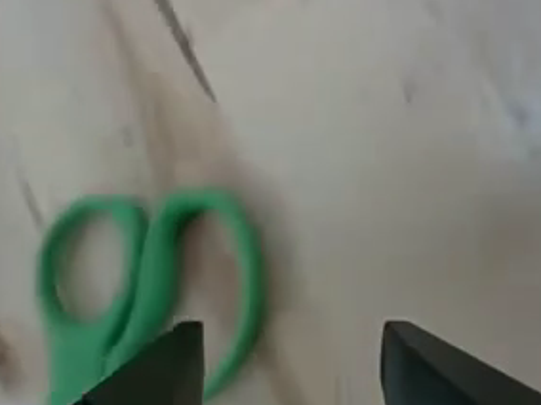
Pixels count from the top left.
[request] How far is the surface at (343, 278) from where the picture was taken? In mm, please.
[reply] 129 millimetres
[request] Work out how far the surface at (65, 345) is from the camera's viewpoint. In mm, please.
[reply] 146 millimetres
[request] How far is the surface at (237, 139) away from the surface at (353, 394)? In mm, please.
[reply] 60 millimetres
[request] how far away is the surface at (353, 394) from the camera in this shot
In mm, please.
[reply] 128 millimetres
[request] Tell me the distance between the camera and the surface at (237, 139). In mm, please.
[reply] 136 millimetres
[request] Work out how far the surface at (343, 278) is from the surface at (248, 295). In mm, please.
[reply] 21 millimetres
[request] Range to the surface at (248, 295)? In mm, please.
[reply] 133 millimetres
